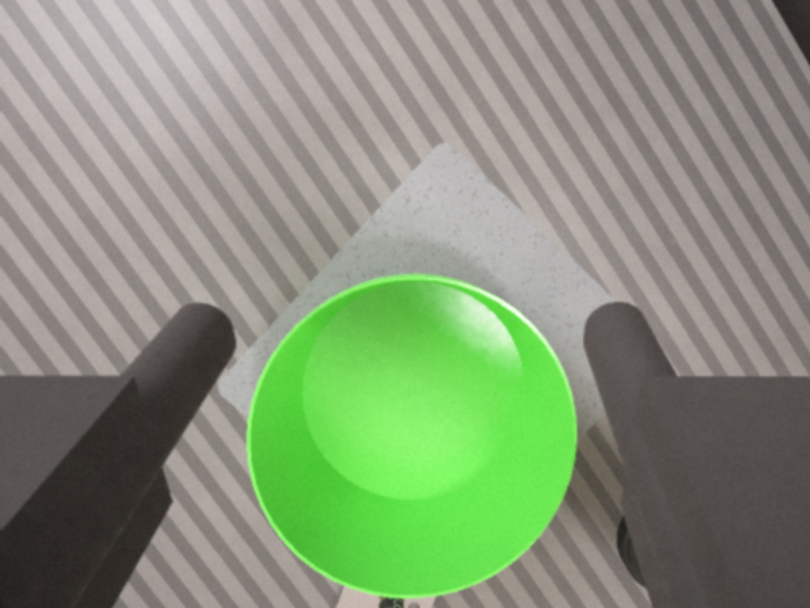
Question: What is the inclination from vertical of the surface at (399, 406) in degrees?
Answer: 90 degrees

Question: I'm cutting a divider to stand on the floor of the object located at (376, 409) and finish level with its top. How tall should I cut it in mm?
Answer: 113mm

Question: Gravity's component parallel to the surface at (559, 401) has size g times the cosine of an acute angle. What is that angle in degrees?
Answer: 4 degrees

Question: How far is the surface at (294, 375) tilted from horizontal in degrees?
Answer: 79 degrees

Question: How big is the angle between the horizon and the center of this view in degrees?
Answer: 81 degrees

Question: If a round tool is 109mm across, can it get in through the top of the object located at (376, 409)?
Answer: yes

